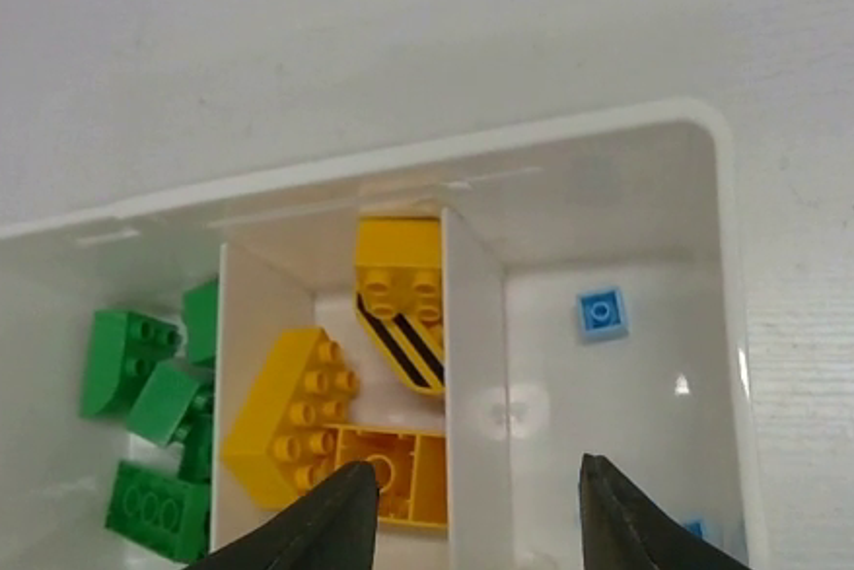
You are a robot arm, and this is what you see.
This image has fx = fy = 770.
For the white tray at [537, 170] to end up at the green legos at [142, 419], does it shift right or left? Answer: left
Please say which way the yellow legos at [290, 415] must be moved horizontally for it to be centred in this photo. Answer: right
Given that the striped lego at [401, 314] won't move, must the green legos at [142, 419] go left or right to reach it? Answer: right
